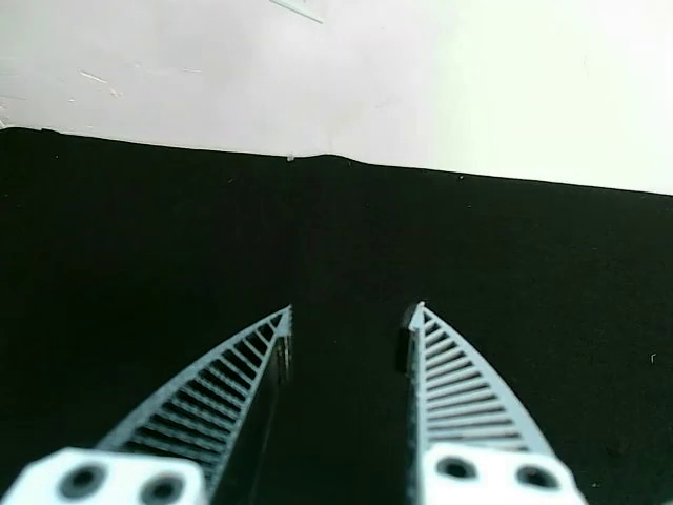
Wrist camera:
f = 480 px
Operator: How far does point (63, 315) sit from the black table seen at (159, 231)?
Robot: about 9.8 cm
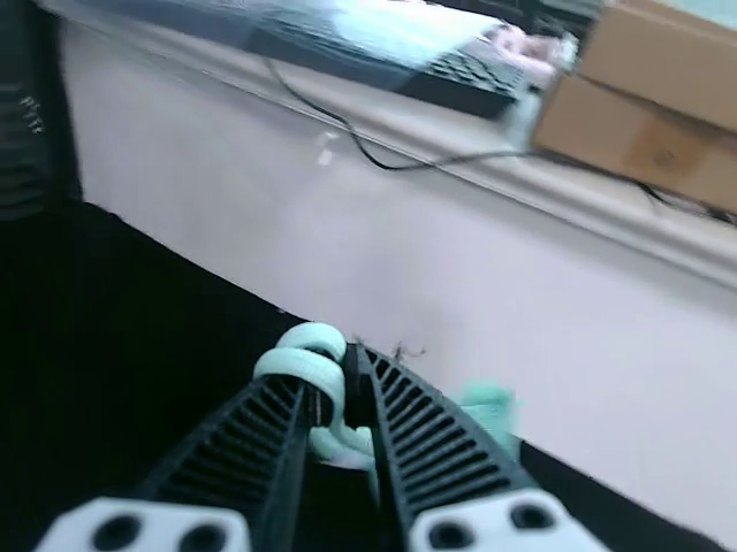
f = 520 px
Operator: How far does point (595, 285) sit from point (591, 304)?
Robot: about 1.7 cm
